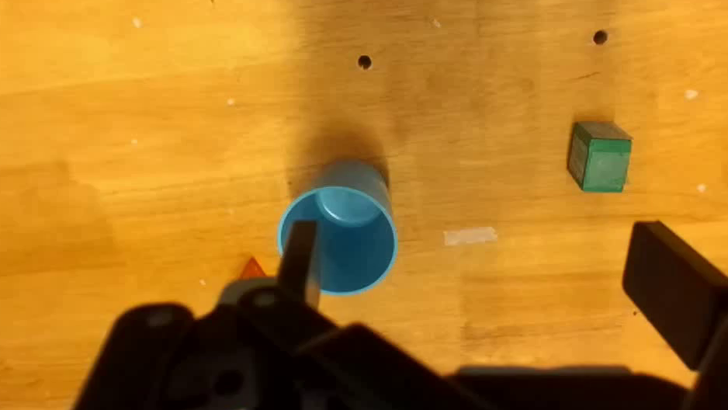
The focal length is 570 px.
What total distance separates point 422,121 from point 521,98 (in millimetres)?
72

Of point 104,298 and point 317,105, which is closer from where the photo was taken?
point 317,105

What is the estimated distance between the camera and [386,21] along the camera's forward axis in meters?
0.391

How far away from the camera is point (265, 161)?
44.0 centimetres

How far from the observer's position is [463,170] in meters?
0.424

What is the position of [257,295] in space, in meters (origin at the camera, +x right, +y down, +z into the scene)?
(-0.021, 0.018, 0.114)

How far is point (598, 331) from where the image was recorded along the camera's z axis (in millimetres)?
464

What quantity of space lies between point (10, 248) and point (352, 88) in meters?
0.329

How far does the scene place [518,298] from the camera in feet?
1.516

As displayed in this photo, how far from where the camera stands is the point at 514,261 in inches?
17.71

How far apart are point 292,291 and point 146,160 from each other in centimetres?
36.7

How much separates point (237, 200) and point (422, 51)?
0.608 ft

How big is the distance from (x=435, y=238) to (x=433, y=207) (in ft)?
0.087

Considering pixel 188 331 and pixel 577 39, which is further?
pixel 577 39

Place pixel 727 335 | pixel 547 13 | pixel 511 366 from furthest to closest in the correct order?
pixel 511 366 > pixel 547 13 > pixel 727 335

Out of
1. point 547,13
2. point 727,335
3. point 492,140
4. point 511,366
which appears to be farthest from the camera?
point 511,366

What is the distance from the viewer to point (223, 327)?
113 millimetres

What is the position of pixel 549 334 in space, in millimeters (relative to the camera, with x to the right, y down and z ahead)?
(154, 107, 471)

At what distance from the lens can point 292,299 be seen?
0.377ft

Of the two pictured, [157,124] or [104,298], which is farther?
[104,298]

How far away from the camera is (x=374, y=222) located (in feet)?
1.450

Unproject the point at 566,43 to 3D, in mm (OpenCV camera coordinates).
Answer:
(138, -110, 384)

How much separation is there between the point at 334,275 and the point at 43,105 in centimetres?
26.0
